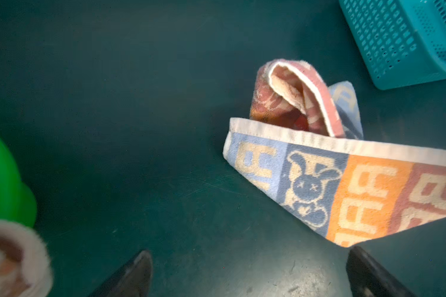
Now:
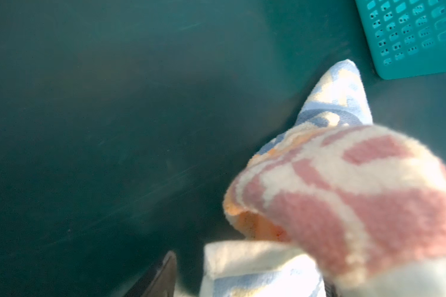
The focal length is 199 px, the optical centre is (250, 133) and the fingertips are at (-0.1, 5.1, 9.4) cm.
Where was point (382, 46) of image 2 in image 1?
[374, 66]
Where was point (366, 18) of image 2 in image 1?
[363, 52]
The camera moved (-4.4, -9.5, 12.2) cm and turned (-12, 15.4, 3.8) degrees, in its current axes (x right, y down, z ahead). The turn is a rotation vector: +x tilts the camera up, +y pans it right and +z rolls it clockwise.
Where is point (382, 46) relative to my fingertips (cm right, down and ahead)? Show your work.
Same point in image 1: (374, 66)
Lens distortion: small
Corrected for the turn = (374, 66) rotated by (12, -15.4, -3.8) degrees = (311, 20)
Disparity in x = 311 - 382 = -71 px
Pixels from centre = 311 - 250 = 61 px
Depth = (focal length × move right - pixels from centre × move ahead) / disparity = (199 × (-4.4) - 61 × 12.2) / (-71) = (-875.6 - 744.2) / (-71) = -1619.8 / (-71) = 22.8 cm
Right of the camera ≈ 15.2 cm
Down from the camera ≈ -9.3 cm
Offset = (right, down, depth) - fingertips = (15.2, -9.3, 22.8) - (-0.1, 5.1, 9.4) = (15.3, -14.4, 13.4) cm
Between the fingers? no
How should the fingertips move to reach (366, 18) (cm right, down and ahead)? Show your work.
Same point in image 1: (363, 52)
Lens distortion: small
Corrected for the turn = (363, 52) rotated by (12, -15.4, -3.8) degrees = (302, 4)
Disparity in x = 302 - 366 = -64 px
Pixels from centre = 302 - 250 = 52 px
Depth = (focal length × move right - pixels from centre × move ahead) / disparity = (199 × (-4.4) - 52 × 12.2) / (-64) = (-875.6 - 634.4) / (-64) = -1510 / (-64) = 23.6 cm
Right of the camera ≈ 13.8 cm
Down from the camera ≈ -12.8 cm
Offset = (right, down, depth) - fingertips = (13.8, -12.8, 23.6) - (-0.1, 5.1, 9.4) = (13.9, -17.9, 14.2) cm
Between the fingers? no
